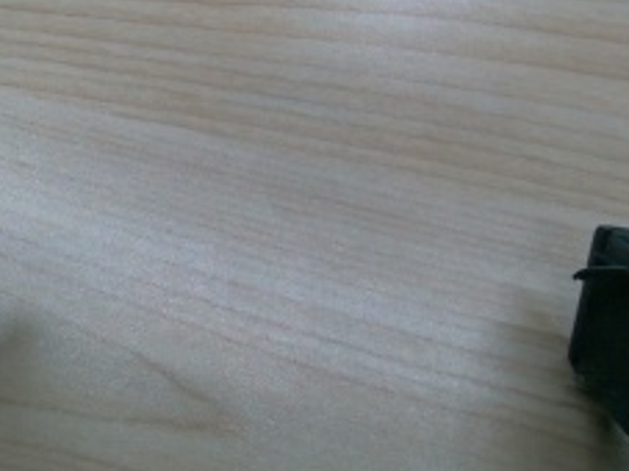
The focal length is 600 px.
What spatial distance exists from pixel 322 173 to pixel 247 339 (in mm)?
36

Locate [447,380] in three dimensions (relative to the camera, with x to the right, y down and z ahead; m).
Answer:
(0.022, 0.024, 0.106)

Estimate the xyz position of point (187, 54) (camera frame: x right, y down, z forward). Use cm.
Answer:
(-2.8, -4.0, 12.7)

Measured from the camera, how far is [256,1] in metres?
0.135

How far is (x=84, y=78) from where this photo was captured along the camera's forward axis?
12.3cm

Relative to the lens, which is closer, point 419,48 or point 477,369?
point 477,369

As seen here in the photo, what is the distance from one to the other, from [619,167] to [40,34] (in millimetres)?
124

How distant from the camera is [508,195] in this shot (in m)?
0.122

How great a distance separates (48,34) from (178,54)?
3.0cm

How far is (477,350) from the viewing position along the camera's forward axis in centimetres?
10.9

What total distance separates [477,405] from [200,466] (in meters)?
0.046

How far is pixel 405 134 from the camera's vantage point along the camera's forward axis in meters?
0.125

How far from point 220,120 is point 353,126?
0.027 metres

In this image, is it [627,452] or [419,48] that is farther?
[419,48]

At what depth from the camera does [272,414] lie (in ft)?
0.328

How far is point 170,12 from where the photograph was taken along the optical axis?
131 millimetres

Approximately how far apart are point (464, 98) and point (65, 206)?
84 millimetres

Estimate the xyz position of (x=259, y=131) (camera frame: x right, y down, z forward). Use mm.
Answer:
(-12, -21, 122)

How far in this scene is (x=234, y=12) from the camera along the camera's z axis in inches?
5.23

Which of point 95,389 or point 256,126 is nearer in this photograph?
point 95,389

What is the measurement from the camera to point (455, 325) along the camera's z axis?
0.363 ft
